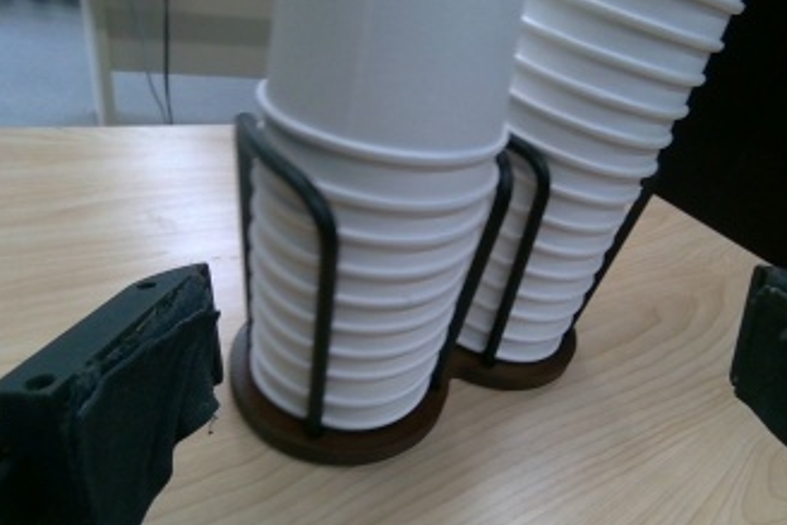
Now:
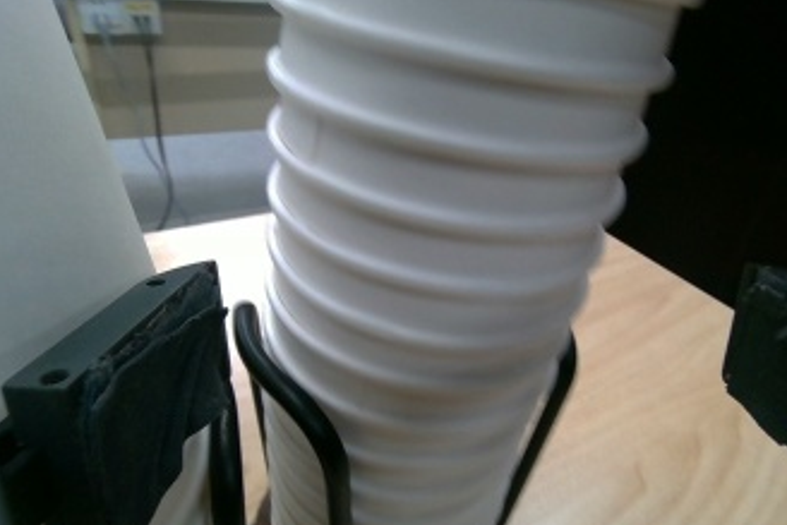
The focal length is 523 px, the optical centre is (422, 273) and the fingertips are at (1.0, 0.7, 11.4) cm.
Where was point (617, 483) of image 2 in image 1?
[641, 315]
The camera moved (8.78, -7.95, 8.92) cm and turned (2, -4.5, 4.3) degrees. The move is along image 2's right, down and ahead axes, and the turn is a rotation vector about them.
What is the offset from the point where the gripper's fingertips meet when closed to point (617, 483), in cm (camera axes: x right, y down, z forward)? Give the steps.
Match in image 1: (641, 315)
Lens distortion: small
With the camera's turn undone = (641, 315) rotated by (-2, 4.5, -4.3) degrees = (695, 317)
Shift in y = 317 − 483 = -166 px
Pixels from centre = 317 − 273 = 44 px
Depth = (focal length × move down − pixels from centre × move ahead) / shift = (523 × (-7.95) − 44 × 8.92) / (-166) = (-4157.85 − 392.48) / (-166) = -4550.33 / (-166) = 27.4 cm
Right of the camera = (x − centre x) × depth / focal length = (617 − 422) × 27.4 / 523 = 10.2 cm
Down from the camera = (y − centre y) × depth / focal length = (483 − 273) × 27.4 / 523 = 11.0 cm
Offset = (right, down, depth) − fingertips = (10.2, 11.0, 27.4) − (1.0, 0.7, 11.4) = (9.2, 10.3, 16.0) cm
Would closing now pinch that exact spot? no
